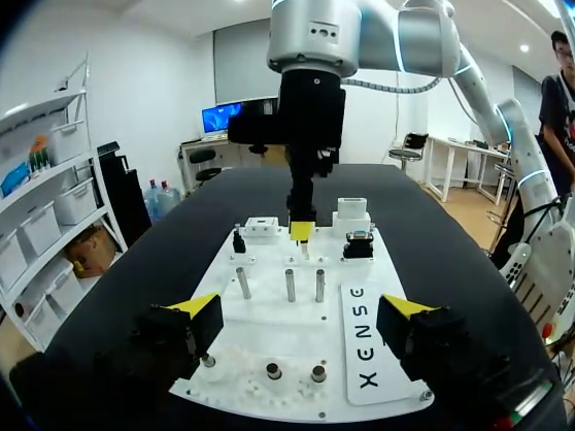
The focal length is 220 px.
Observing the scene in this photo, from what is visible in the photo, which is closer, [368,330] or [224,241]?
[368,330]

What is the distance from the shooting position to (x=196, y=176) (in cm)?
204.4

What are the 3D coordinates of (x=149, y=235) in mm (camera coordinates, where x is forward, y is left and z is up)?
(401, 298, -42)

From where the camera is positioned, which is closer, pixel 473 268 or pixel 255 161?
pixel 473 268

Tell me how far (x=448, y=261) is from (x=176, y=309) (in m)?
0.340

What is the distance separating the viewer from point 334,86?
0.570ft

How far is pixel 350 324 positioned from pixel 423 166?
10.489ft

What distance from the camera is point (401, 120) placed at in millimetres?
2528

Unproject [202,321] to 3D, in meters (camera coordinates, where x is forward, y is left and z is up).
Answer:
(0.092, 0.042, -0.051)

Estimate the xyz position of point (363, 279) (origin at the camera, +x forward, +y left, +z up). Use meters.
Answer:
(0.244, -0.091, -0.078)

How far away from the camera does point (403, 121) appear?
2523mm

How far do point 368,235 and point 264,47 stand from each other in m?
3.419

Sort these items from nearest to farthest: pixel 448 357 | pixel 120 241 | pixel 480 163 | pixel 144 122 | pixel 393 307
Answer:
pixel 448 357
pixel 393 307
pixel 120 241
pixel 144 122
pixel 480 163

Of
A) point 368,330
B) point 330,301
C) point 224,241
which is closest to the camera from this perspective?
point 368,330

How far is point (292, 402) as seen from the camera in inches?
4.64

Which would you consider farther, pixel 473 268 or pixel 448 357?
pixel 473 268

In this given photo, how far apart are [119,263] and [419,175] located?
132.17 inches

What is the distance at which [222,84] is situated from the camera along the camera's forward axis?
2847 millimetres

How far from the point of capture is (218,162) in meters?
3.002

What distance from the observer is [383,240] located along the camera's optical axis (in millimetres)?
321

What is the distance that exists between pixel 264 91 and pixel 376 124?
5.557 feet

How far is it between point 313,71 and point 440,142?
9.483 feet

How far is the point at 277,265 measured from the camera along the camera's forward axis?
28.5 centimetres
